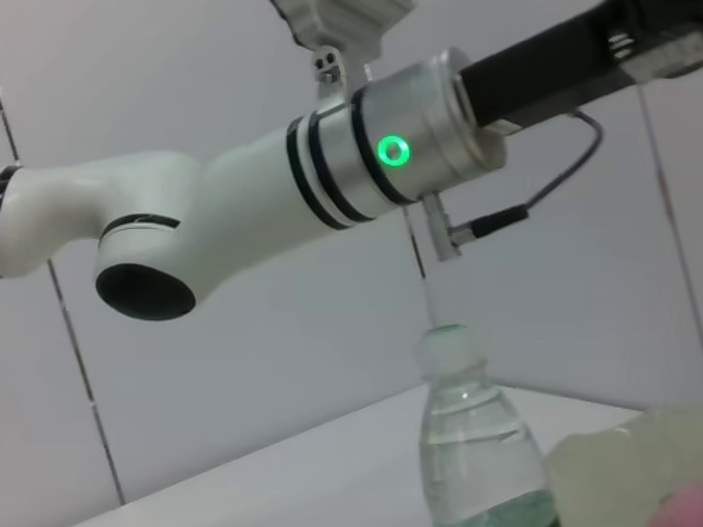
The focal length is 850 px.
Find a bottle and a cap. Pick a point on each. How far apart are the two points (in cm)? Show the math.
Bottle: at (491, 503), depth ≈ 38.7 cm
Cap: at (446, 349), depth ≈ 39.3 cm
Gap in the image plane ≈ 7.2 cm
Depth gap = 39.3 - 38.7 = 0.6 cm
Distance = √(gap in the image plane² + depth gap²) = √(7.2² + 0.6²) = 7.2 cm
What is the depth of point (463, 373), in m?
0.392
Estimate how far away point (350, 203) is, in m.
0.427
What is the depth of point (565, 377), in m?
0.842
